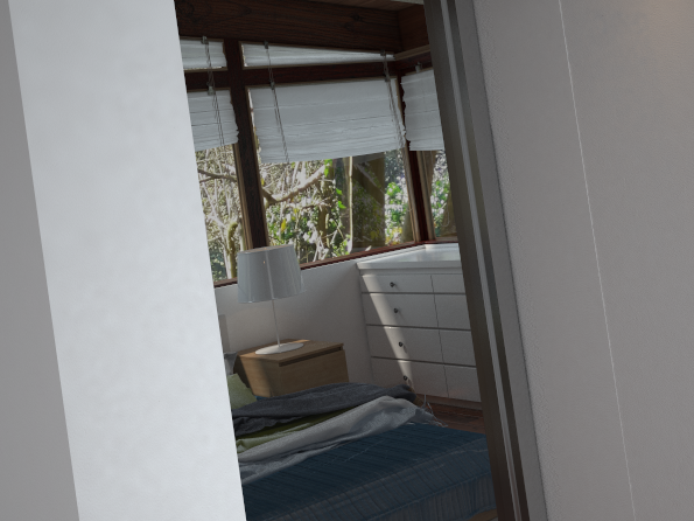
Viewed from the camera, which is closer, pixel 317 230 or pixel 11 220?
pixel 11 220

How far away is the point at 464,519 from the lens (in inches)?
158

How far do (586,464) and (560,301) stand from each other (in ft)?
1.02

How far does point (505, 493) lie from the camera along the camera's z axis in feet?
6.83

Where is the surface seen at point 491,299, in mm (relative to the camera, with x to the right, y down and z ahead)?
(288, 77, 2027)

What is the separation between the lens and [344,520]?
379 centimetres

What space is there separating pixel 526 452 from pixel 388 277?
4.41 meters

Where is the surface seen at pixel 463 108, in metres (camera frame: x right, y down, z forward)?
(0.23, -0.30, 2.00)

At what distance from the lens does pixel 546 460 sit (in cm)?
205

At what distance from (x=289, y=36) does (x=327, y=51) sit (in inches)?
10.8

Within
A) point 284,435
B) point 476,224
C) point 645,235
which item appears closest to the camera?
point 645,235

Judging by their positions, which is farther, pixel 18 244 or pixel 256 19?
pixel 256 19

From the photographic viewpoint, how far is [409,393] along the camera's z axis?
488 cm

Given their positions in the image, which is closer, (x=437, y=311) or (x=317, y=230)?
(x=437, y=311)

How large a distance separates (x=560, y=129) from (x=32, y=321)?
117 centimetres

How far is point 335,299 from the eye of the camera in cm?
663

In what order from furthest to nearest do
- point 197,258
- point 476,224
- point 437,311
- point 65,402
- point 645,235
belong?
point 437,311, point 476,224, point 645,235, point 197,258, point 65,402

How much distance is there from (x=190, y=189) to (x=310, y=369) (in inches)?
190

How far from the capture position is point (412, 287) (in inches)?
247

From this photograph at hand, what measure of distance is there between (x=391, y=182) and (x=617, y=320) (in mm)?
5281

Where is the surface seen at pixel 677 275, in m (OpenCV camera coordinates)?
(0.56, 0.03, 1.71)

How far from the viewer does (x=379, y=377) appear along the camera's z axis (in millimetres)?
6713

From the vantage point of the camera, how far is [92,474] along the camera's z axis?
939 millimetres
